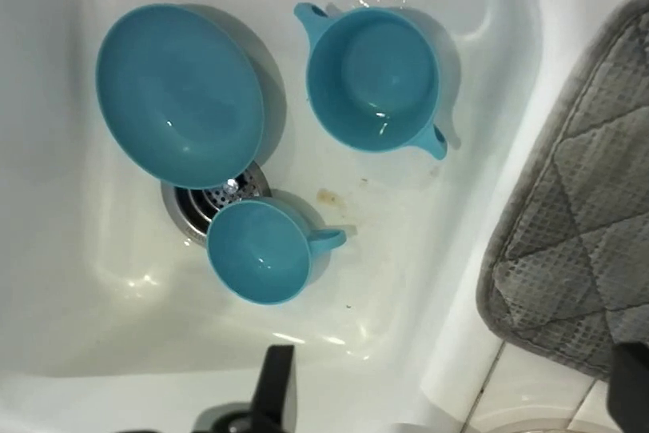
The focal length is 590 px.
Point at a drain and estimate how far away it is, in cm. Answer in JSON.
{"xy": [188, 215], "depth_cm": 56.5}
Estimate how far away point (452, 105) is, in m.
0.451
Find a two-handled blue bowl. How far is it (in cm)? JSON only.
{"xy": [374, 79], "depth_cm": 45.3}
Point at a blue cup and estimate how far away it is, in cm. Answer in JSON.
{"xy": [259, 252], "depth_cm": 55.0}
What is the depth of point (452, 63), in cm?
43.7
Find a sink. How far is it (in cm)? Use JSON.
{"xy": [30, 319], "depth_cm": 53.0}
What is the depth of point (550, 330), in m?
0.314
